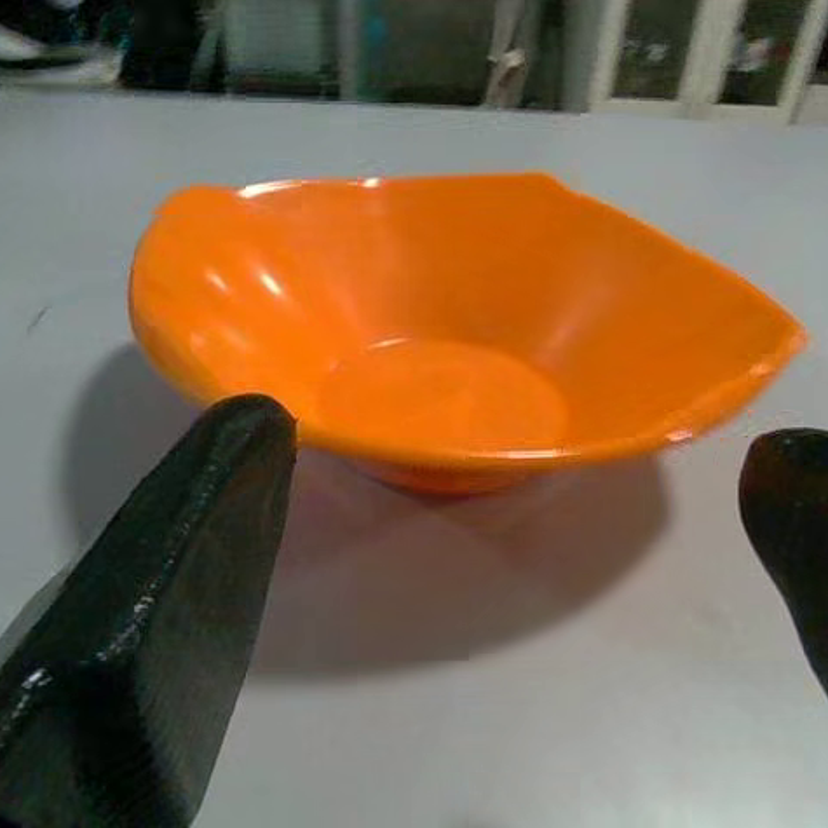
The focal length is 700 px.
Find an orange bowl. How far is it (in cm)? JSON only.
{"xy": [466, 335], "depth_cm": 27.1}
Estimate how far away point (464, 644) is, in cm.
16.0
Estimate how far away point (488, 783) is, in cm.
13.3
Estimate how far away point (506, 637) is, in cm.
16.2
